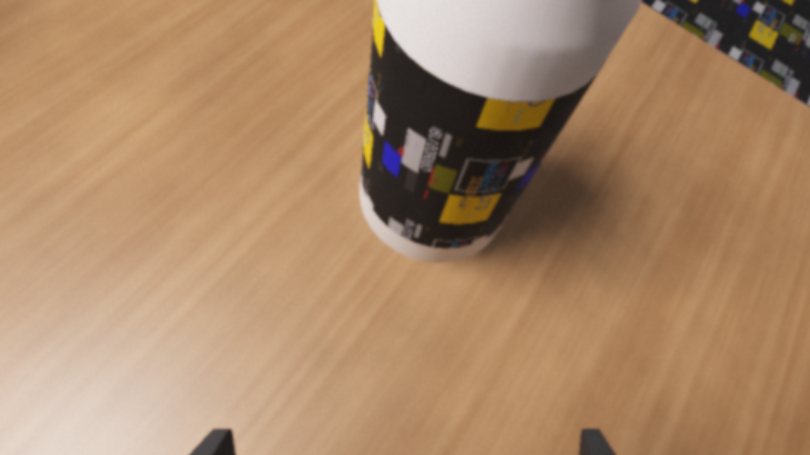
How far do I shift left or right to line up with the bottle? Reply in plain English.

Looks like 0.017 metres to the right.

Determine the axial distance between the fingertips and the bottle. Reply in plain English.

Around 0.029 metres to go.

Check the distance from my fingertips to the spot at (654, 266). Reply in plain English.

0.169 metres from the fingertips.

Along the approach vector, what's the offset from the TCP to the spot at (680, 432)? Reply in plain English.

Approximately 0.086 metres.

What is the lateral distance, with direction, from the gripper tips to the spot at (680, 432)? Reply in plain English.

Approximately 0.099 metres to the right.

